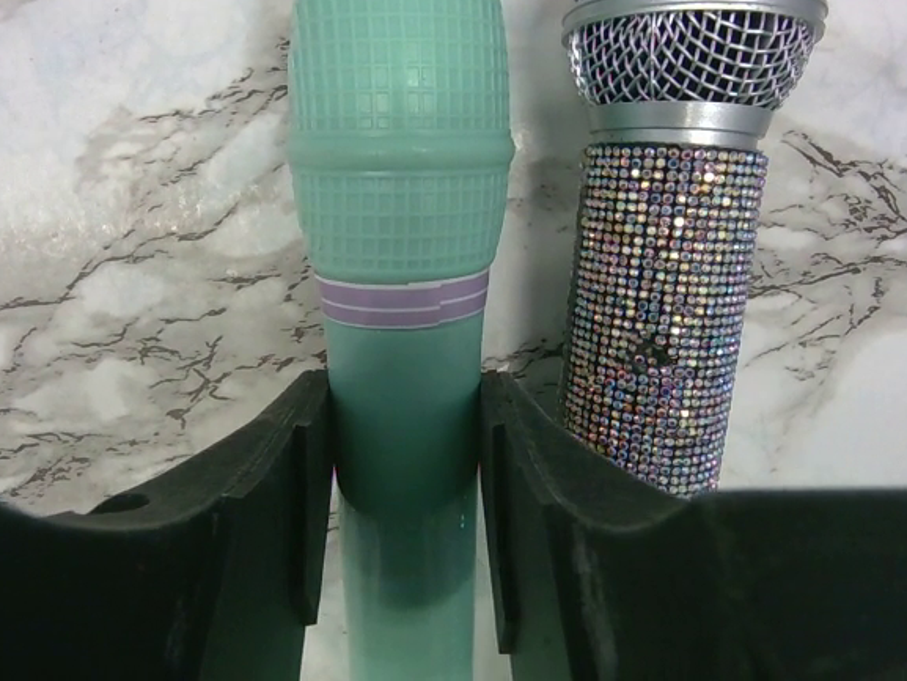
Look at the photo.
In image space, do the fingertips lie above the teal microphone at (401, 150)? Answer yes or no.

No.

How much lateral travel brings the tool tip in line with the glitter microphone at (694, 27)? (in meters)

About 0.054 meters to the right.

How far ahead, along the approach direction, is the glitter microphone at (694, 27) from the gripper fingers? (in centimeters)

Estimated 3.0 centimeters.

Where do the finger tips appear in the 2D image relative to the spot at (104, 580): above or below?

In the 2D image, the finger tips are above the spot at (104, 580).

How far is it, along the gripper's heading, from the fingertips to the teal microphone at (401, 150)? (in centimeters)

About 0.7 centimeters along the axis.

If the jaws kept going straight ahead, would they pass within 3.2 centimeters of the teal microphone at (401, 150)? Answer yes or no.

no

